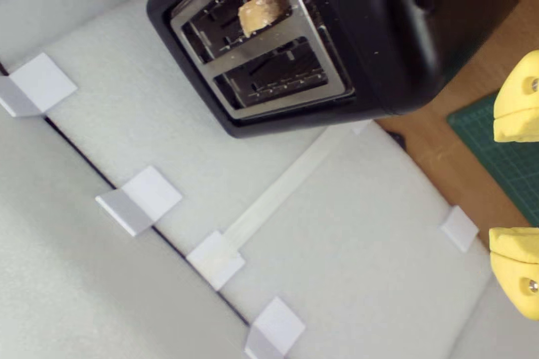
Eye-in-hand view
check: width of the white block located at (458, 227) < 0.1 meters?
yes
Which one is farther, camera-wise: the toaster or the white block located at (458, 227)?
white block
Find the real distance, not the image one, between the toaster located at (383, 41) and the white block located at (458, 227). Answer in m. A rough figure will do. Leave out the unit.
0.58
